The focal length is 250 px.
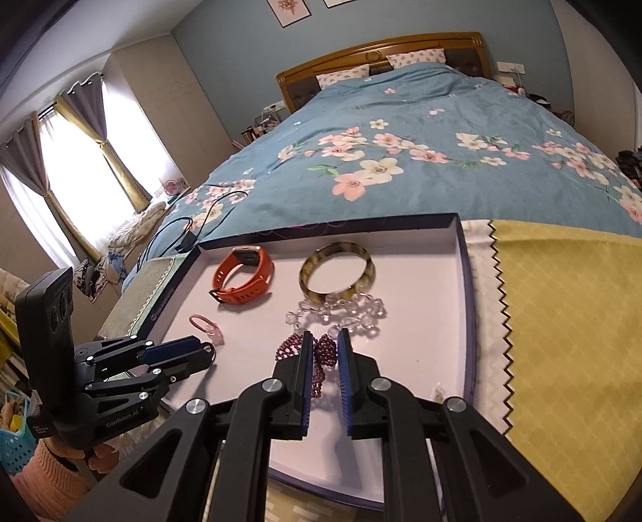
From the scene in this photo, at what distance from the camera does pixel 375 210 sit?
37.1 cm

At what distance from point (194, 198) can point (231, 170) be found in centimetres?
22.4

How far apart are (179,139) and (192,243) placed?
6.814 feet

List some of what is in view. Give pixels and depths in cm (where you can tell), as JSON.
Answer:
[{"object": "pink ring", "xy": [207, 325]}, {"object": "purple beaded bracelet", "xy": [324, 349]}, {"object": "tortoiseshell bangle", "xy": [303, 277]}, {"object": "orange watch", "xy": [245, 281]}, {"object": "clear crystal bracelet", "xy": [352, 309]}, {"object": "shallow white tray", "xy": [467, 301], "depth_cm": 12.4}]

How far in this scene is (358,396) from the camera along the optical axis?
7.4 cm

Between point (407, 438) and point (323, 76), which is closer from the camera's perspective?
point (407, 438)

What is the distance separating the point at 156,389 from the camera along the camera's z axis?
0.419 ft

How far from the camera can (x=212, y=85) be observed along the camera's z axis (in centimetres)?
190.0

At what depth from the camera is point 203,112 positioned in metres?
2.042

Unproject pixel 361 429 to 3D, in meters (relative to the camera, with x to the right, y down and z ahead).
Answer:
(0.012, 0.046, 0.065)

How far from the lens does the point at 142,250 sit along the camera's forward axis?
1709 mm

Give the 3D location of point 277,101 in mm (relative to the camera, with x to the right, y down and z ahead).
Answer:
(-448, -1743, 1950)

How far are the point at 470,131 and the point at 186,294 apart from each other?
2.645ft

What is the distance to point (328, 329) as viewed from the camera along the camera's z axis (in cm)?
17.2

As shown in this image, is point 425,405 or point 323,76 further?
point 323,76

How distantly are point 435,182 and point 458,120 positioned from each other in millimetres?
513

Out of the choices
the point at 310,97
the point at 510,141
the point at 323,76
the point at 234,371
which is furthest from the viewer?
the point at 310,97

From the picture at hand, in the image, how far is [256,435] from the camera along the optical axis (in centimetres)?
5.4
